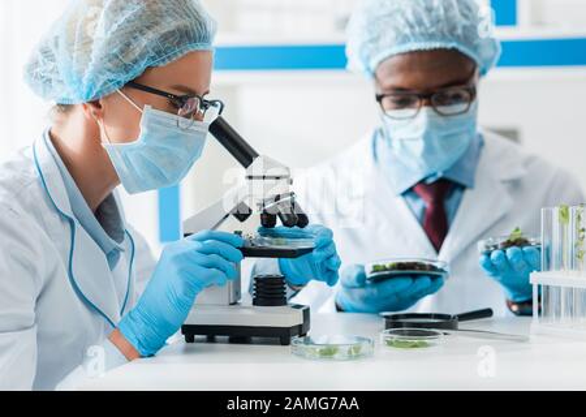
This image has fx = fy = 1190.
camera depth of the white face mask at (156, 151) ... 1.59 m
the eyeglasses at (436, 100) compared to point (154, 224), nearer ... the eyeglasses at (436, 100)
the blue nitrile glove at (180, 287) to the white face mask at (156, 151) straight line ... 0.25 m
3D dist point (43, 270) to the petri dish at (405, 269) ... 0.51 m
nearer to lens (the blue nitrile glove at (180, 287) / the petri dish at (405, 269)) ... the blue nitrile glove
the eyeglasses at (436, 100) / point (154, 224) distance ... 0.83 m
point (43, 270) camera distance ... 1.48 m
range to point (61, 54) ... 1.56 m
